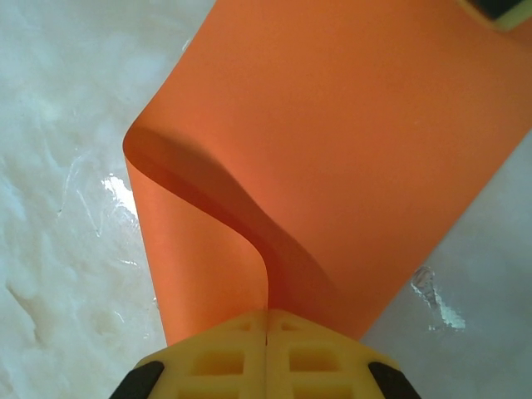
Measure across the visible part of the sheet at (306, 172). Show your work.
Physical size ≈ 10.6 cm
Edge pixels: (129, 172), (494, 172)
Size in pixels = 494 - 129 = 365 px
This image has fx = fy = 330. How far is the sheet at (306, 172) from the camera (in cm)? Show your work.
Distance from the camera = focal length · physical size / size in pixels = 330 · 10.6 / 365 = 9.6 cm
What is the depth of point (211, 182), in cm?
10.1
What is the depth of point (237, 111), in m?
0.099
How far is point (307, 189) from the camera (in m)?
0.097
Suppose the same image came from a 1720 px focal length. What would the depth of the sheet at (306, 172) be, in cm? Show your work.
Distance from the camera = focal length · physical size / size in pixels = 1720 · 10.6 / 365 = 50.0 cm
